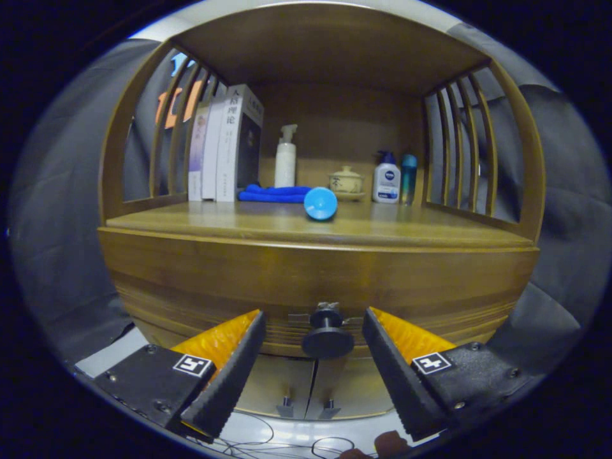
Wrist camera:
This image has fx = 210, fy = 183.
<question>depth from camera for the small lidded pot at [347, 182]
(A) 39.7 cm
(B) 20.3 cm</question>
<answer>(A)</answer>
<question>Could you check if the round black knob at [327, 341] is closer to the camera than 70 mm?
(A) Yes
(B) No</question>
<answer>(B)</answer>
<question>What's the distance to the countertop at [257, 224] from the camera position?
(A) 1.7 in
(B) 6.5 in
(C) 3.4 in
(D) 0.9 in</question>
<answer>(B)</answer>
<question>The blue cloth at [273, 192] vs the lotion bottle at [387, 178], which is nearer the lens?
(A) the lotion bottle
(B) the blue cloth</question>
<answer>(B)</answer>
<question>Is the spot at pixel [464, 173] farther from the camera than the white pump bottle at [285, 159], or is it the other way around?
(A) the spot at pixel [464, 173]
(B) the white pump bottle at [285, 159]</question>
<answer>(B)</answer>
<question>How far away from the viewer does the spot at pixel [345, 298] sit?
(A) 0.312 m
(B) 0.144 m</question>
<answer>(B)</answer>
